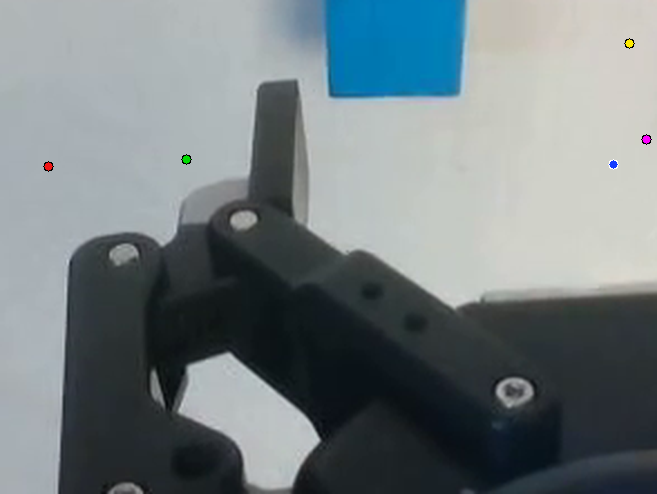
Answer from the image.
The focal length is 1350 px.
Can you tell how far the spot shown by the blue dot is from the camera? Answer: 0.582 meters
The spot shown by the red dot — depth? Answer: 0.590 meters
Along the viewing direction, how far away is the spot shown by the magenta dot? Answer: 0.572 meters
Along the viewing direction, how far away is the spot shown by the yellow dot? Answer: 0.539 meters
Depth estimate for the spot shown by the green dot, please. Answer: 0.585 meters
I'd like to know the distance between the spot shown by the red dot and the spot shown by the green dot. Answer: 0.060 meters
